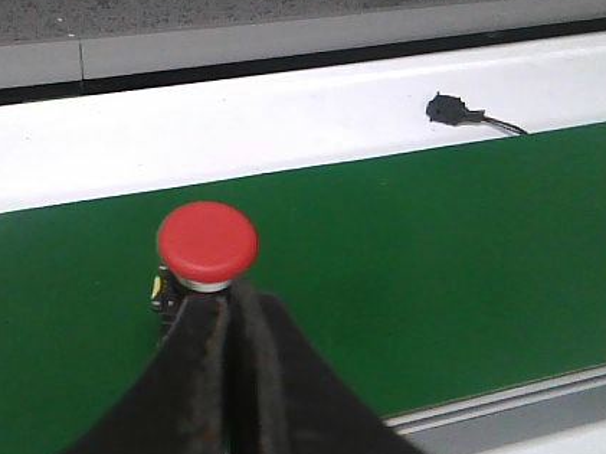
Say the depth of the red button. ~250 millimeters
Edge to edge, how wide is the red button? ~35 millimeters
